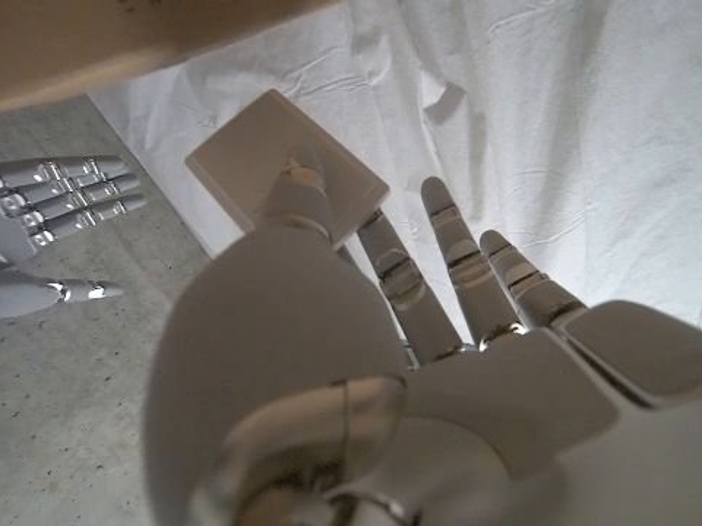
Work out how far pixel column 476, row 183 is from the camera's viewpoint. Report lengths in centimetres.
61.0 centimetres
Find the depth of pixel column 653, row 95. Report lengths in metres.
0.448 metres
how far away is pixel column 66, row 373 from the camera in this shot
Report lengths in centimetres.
77.7 centimetres
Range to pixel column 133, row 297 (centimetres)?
89.1 centimetres
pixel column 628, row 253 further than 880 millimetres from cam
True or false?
false
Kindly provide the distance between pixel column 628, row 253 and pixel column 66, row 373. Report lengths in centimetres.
119.9 centimetres
